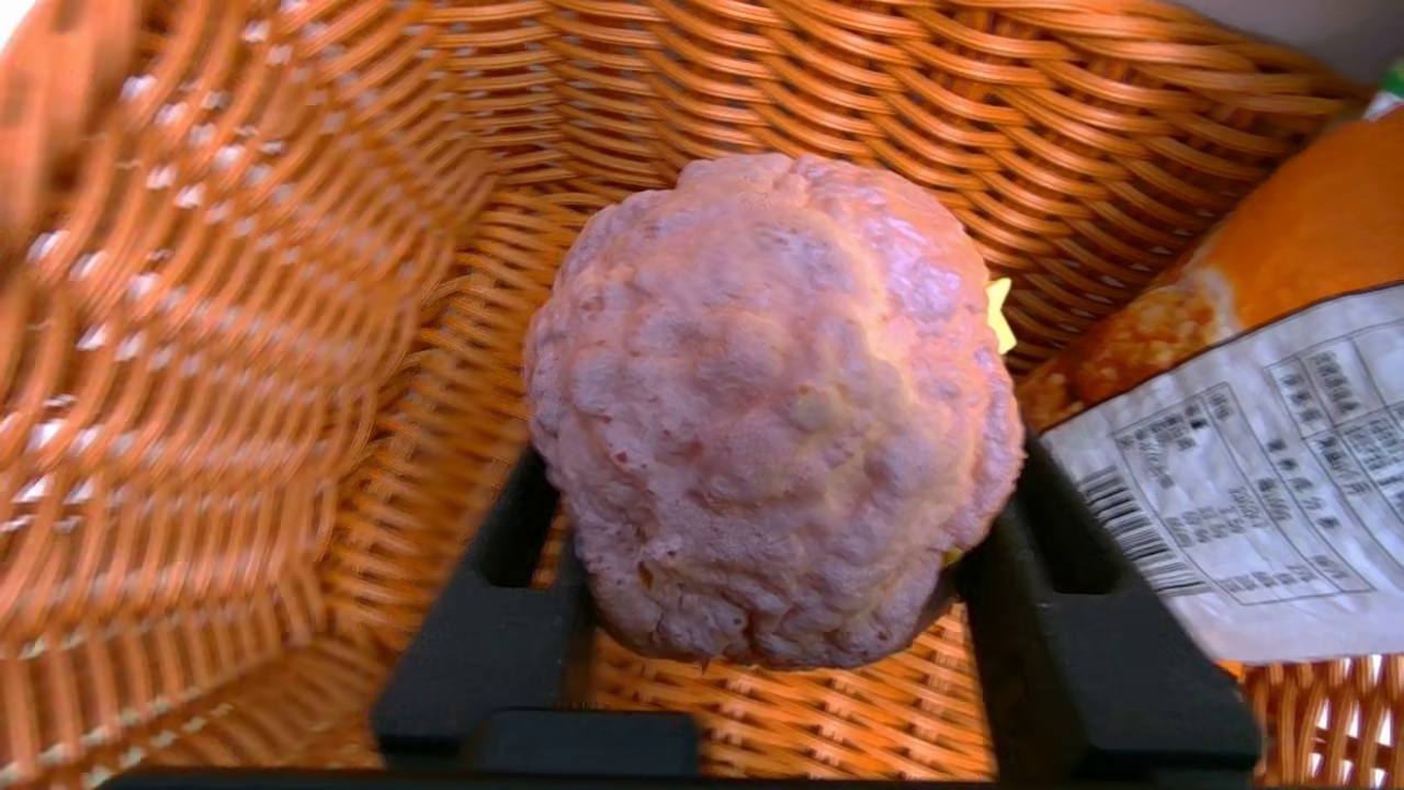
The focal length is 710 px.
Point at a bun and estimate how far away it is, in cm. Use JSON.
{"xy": [769, 407], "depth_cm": 7.8}
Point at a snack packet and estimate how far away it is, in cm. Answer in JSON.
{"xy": [1252, 471], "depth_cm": 10.4}
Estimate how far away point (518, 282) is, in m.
0.17
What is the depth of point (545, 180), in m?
0.18
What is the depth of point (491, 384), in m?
0.17
